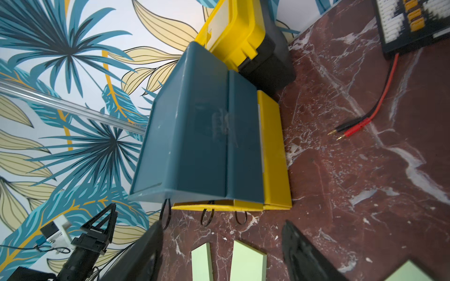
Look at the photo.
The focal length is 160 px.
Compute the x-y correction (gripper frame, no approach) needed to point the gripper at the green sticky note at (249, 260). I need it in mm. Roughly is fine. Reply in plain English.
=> Move the gripper 53 mm to the right and 243 mm down.
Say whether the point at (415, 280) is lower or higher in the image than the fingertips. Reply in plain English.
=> In the image, the point at (415, 280) appears lower than the fingertips.
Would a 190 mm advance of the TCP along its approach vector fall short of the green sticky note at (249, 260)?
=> Nope
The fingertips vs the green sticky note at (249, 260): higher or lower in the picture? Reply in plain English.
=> In the picture, the fingertips appear higher than the green sticky note at (249, 260).
